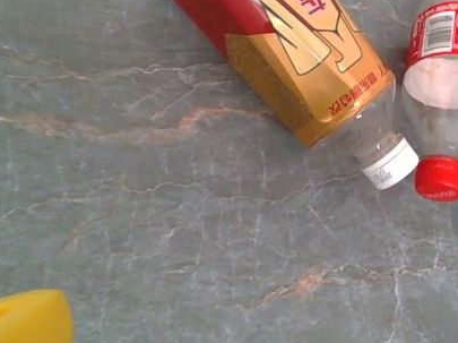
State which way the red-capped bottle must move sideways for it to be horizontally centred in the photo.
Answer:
left
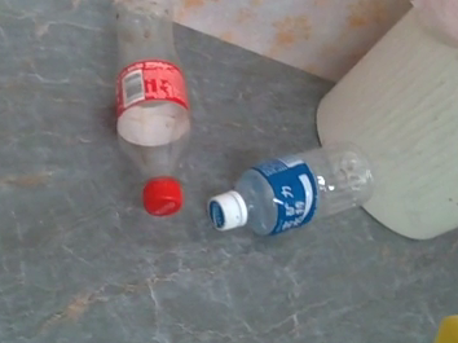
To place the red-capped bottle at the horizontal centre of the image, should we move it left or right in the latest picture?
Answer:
right
